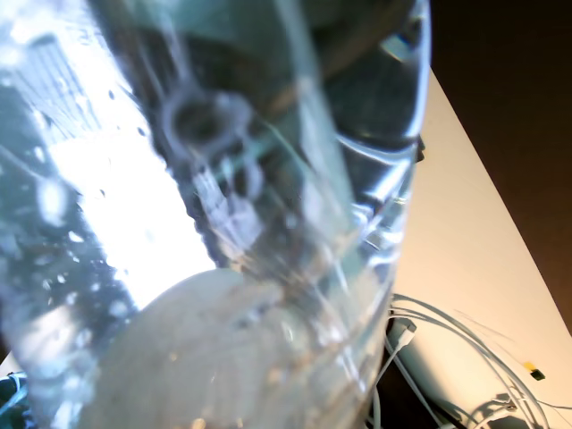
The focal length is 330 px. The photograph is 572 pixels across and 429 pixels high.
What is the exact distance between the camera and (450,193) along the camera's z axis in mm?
226

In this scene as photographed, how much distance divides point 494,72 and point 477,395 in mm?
269

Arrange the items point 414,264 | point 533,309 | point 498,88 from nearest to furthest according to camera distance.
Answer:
point 498,88 → point 533,309 → point 414,264

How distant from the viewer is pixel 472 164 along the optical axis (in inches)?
7.97

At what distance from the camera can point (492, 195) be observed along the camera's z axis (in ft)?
0.653

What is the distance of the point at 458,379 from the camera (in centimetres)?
31.5

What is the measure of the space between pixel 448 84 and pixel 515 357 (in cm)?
19.5

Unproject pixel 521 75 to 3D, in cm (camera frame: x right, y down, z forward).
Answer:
(11.4, -7.4, 15.8)

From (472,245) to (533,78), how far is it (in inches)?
4.29

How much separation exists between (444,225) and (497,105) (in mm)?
91

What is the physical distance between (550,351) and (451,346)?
0.088 metres

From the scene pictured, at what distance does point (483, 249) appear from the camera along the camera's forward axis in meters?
0.223

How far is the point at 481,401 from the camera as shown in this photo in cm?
30.2

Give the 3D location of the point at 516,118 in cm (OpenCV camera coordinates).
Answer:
(12.0, -5.8, 16.9)

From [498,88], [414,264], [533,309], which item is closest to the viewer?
[498,88]

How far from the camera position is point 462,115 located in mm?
195

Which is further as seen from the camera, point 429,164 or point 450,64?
point 429,164

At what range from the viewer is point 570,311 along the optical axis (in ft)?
0.631

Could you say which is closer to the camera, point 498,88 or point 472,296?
point 498,88

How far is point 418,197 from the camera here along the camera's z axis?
0.256 meters

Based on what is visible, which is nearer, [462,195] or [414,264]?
[462,195]

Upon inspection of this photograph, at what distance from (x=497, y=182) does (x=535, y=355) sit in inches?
4.93

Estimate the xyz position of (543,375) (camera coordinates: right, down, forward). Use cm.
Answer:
(18.2, 9.5, 23.0)
